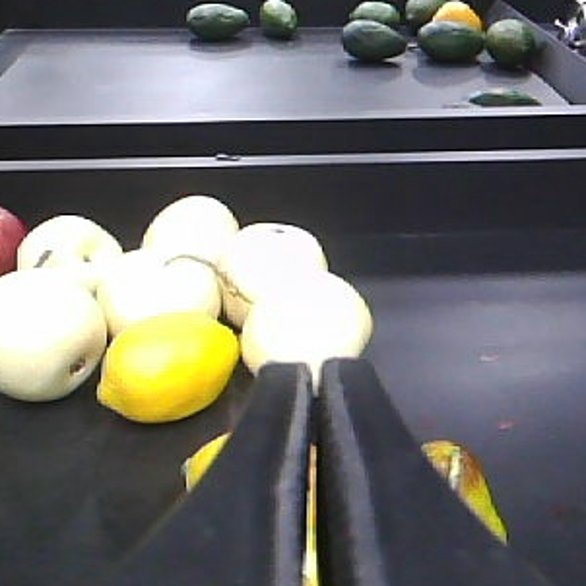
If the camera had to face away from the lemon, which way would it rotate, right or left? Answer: Right.
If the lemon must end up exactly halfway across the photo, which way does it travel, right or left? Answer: Right.
